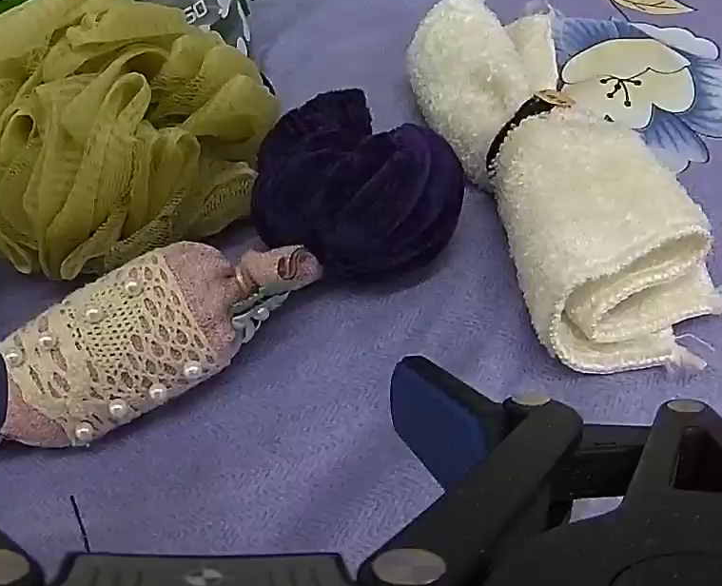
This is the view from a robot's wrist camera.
Query: Please report the distance between the lens and the spot at <1, 451>. Reply in plain English.
Result: The spot at <1, 451> appears at a camera distance of 22.3 centimeters.
Query: Estimate the distance that separates the spot at <60, 112> and the spot at <498, 489>. Reply in plain English.
Result: Between the spot at <60, 112> and the spot at <498, 489>, the distance is 18.6 centimeters.
Query: Order the spot at <498, 489> and the spot at <28, 144> by distance to the camera: which is closest? Reply in plain English.
Result: Of the spot at <498, 489> and the spot at <28, 144>, the camera is closer to the spot at <498, 489>.
Query: Q: distance between the spot at <28, 144> and the spot at <1, 451>? Reply in plain English.
Result: The vector from the spot at <28, 144> to the spot at <1, 451> has a length of 10.9 centimeters.
Query: At what distance from the camera does the spot at <595, 137> appear? Reply in plain English.
Result: Seen from the camera, the spot at <595, 137> lies at a depth of 21.8 centimeters.
Query: How far away from the viewer does the spot at <480, 440> sit? Reply in plain English.
Result: Seen from the camera, the spot at <480, 440> lies at a depth of 10.3 centimeters.
Query: Would you say the spot at <60, 112> sits under 49 centimeters away from the camera? (Y/N)
Result: Y
Query: From the viewpoint of this shot, is the spot at <10, 98> under 28 centimeters away? (Y/N)
Result: Y
